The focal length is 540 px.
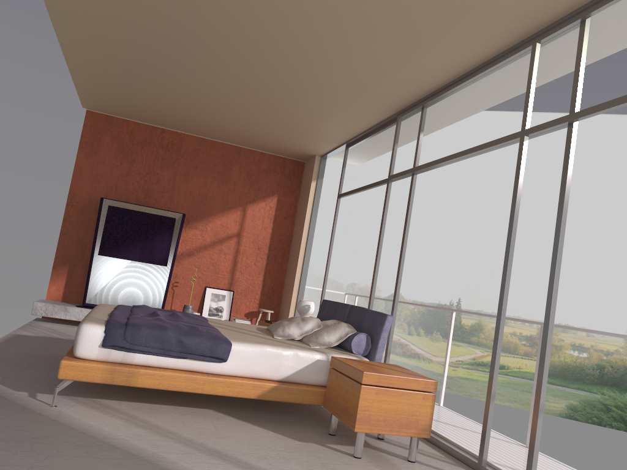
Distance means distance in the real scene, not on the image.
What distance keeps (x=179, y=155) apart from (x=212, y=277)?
2.00 meters

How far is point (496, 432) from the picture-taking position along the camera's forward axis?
4.74 metres

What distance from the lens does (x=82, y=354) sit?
3705mm

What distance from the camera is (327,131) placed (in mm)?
7261

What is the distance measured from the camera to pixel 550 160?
2339 centimetres

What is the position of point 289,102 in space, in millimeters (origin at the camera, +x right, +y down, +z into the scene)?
(-277, -1557, 6377)

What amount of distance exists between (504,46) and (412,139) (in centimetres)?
277

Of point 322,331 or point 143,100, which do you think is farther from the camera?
point 143,100

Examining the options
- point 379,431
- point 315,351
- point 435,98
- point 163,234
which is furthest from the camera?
point 163,234

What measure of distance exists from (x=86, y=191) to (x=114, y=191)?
1.27 ft

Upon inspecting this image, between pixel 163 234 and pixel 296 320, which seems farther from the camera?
pixel 163 234

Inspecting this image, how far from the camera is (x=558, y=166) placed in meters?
23.2

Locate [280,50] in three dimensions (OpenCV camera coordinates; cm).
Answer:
(-31, -170, 501)

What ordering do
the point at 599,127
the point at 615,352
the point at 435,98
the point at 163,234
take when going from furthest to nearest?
the point at 599,127 → the point at 615,352 → the point at 163,234 → the point at 435,98

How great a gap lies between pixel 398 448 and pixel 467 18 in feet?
10.4

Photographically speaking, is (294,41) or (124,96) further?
(124,96)

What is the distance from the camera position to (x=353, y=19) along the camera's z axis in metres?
4.23

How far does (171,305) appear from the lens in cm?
840

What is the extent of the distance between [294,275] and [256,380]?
4.49m

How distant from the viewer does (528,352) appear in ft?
73.9

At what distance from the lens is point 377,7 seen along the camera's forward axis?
4.00 m

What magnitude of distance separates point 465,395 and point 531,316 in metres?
4.34

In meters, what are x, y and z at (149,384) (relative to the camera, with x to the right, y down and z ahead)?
(-1.14, 1.04, 3.76)
